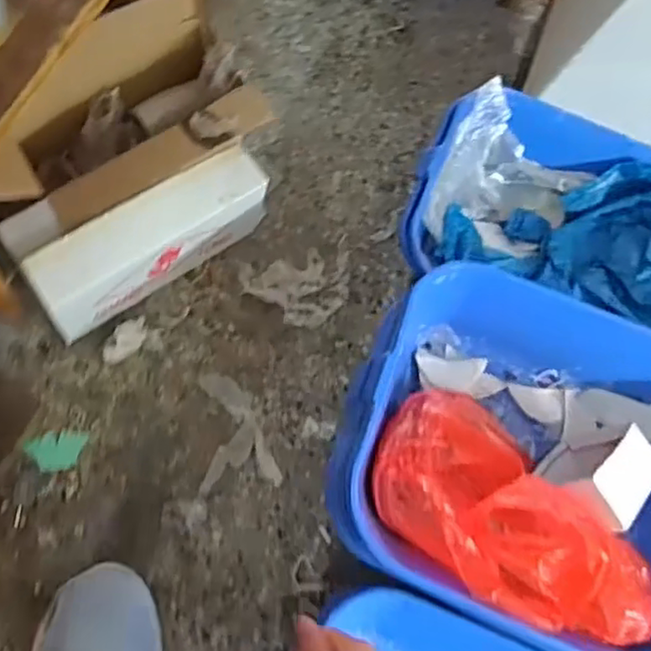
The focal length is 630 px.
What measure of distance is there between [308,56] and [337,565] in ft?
4.029

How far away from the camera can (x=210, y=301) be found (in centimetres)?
143.4

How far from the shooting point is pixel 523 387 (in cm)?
135.2

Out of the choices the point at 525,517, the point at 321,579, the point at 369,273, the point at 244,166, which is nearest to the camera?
the point at 525,517

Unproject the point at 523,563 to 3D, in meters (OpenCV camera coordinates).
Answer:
(0.276, 0.342, 1.094)

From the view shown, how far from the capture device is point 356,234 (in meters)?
1.553

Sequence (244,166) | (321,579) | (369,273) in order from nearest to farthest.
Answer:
(244,166) → (321,579) → (369,273)

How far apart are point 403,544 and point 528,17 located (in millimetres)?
1529

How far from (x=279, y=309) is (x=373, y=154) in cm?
48.3

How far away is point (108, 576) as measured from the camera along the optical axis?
750mm

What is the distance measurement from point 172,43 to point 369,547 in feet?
3.497

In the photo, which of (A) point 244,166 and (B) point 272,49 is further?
(B) point 272,49

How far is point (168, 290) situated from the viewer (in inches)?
55.09

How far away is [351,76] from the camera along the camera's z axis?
1665mm

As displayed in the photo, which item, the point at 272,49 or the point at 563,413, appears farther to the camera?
the point at 272,49

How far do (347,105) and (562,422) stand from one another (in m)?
0.893

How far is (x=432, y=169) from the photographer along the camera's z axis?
139.7cm

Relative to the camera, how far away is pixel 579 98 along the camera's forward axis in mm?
1493

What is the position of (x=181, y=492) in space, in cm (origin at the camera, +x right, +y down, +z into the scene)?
(-30.6, 33.3, 132.4)

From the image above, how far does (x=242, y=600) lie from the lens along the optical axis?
1.297 metres

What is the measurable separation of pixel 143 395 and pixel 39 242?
0.409m

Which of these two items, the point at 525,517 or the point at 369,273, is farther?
the point at 369,273

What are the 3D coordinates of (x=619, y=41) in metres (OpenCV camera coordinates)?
(0.578, -0.587, 1.357)
